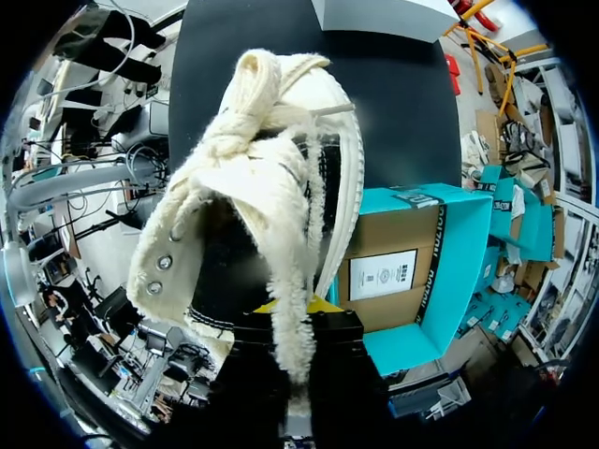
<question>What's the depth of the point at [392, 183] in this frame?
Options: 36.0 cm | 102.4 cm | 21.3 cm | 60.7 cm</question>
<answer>36.0 cm</answer>
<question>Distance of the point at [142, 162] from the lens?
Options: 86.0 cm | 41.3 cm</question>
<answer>86.0 cm</answer>
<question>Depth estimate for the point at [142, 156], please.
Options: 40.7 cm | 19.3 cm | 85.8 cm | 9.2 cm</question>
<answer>85.8 cm</answer>
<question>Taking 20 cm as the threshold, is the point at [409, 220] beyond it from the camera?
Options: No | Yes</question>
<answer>Yes</answer>
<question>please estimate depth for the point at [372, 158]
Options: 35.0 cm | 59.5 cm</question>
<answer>35.0 cm</answer>
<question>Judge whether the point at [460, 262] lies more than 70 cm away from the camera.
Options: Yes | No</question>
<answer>No</answer>
